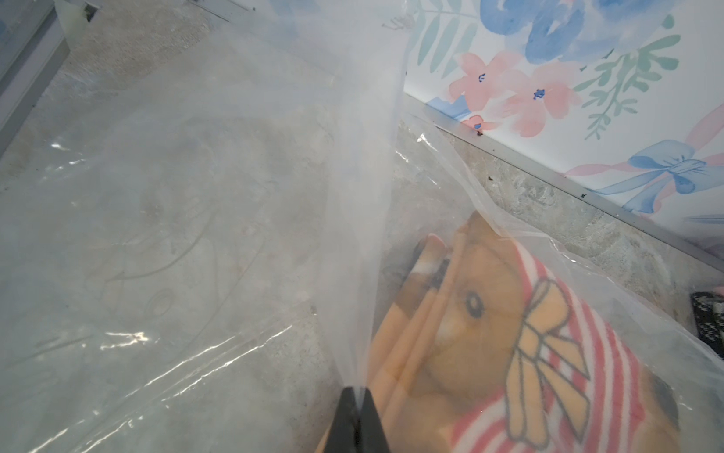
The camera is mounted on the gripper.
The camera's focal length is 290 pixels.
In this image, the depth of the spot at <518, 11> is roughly 26.2 centimetres.
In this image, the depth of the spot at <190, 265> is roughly 20.3 centimetres.
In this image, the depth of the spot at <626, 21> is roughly 25.6 centimetres.
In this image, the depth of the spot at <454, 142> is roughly 34.3 centimetres.
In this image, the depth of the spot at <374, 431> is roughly 7.3 centimetres.
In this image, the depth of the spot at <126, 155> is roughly 20.6 centimetres.
